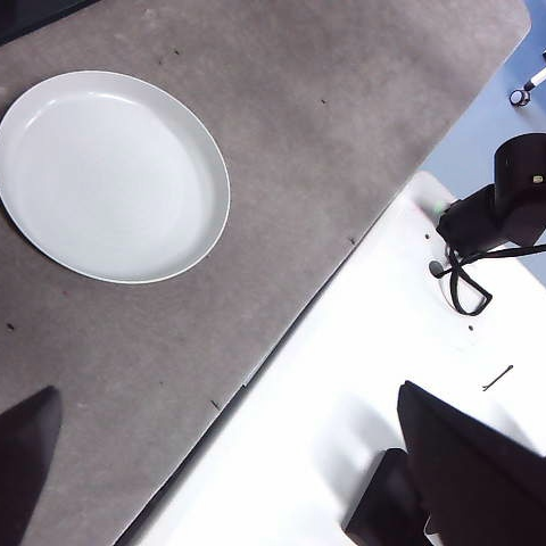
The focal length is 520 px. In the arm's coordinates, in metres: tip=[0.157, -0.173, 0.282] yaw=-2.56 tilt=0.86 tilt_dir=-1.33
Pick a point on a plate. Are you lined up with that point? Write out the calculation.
Plate: pixel (112, 175)
Spot straight below the gripper: (93, 475)
Gap right in the picture ≈ -0.011 m, ignoring height (the point only appears right of the landing spot because of the viewpoint)
Gap up in the picture ≈ 0.227 m
Picture right, in the arm's axes = (cos(yaw), sin(yaw)) = (cos(-2.56), sin(-2.56)) = (-0.836, -0.549)
Picture up, in the arm's axes = (-sin(yaw), cos(yaw)) = (0.549, -0.836)
Move = gap right × picture right + gap up × picture up = -0.011 × (-0.836, -0.549) + 0.227 × (0.549, -0.836) = (0.134, -0.184) m
Target = tip + move = (0.157, -0.173) + (0.134, -0.184) = (0.291, -0.357) m
Length of the move = √(0.134² + (-0.184)²) = 0.228 m
Lined up (within 0.02 m)? 0.228 ≥ 0.02, so no
